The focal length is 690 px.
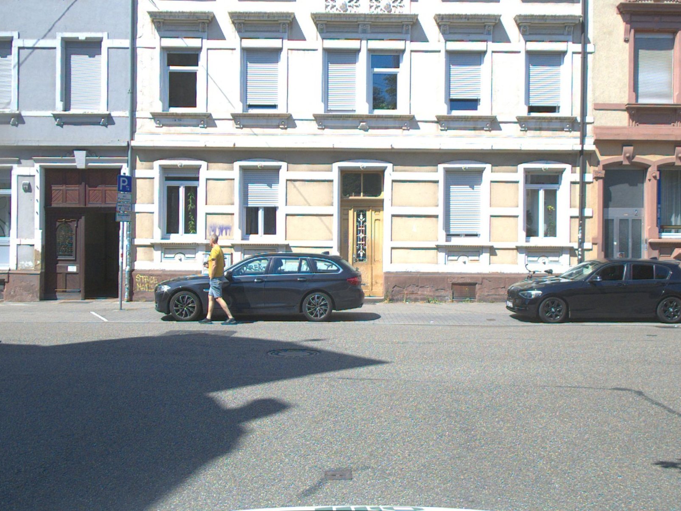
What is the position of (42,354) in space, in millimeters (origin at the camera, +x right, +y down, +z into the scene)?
(-4401, 1390, 10115)

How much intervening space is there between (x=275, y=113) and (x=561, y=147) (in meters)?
8.44

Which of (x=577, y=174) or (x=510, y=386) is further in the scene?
(x=577, y=174)

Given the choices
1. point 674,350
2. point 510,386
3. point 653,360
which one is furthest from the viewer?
point 674,350

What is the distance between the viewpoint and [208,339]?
11628mm

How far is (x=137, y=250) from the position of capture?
2020 centimetres

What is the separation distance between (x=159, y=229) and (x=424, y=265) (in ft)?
25.8

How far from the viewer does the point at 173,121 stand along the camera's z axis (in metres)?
20.1

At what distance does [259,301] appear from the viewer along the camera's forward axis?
15353 mm

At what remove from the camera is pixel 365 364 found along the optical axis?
9044mm

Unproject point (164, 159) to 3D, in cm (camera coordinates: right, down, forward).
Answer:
(-520, -270, 2019)

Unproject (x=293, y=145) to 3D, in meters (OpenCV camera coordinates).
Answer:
(-1.37, -3.05, 20.06)

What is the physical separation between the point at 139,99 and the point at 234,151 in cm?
313

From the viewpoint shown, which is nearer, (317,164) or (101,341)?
(101,341)

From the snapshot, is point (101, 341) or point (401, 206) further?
point (401, 206)

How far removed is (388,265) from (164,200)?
22.6 feet

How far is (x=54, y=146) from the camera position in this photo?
19972 mm

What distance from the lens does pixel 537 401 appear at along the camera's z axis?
698 cm

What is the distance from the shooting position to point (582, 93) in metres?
20.2

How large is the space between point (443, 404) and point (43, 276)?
16641 millimetres

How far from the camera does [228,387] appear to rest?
7.62 meters

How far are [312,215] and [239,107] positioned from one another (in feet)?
12.2

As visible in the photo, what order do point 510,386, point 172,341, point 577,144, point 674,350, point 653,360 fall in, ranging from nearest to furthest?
1. point 510,386
2. point 653,360
3. point 674,350
4. point 172,341
5. point 577,144
